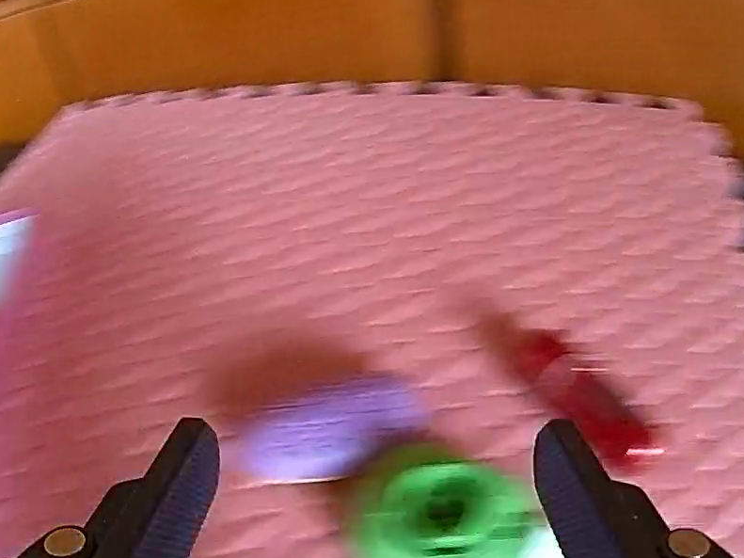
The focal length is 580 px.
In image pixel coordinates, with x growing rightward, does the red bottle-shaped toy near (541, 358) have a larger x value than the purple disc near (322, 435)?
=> yes
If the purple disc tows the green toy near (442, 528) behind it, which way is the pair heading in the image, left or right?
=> left
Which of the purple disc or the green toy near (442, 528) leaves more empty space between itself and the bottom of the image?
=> the purple disc
